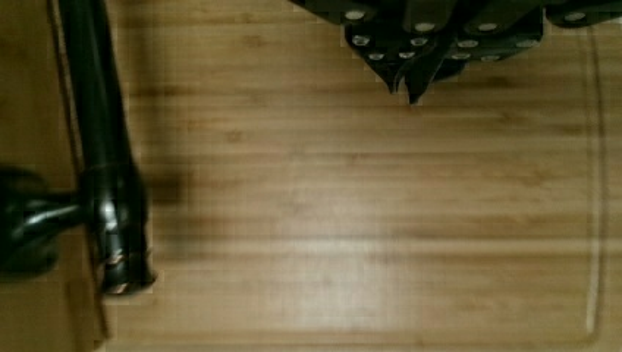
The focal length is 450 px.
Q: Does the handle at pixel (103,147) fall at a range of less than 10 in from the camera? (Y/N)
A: Y
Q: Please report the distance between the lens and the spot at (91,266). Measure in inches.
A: The depth is 10.7 in.
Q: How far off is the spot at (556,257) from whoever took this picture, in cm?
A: It's about 26.0 cm away.
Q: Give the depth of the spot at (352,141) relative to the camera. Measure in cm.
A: 27.6 cm, roughly.
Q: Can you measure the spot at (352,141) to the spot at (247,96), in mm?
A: The distance is about 72 mm.
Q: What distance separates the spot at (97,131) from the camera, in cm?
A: Roughly 21.2 cm from the viewpoint.
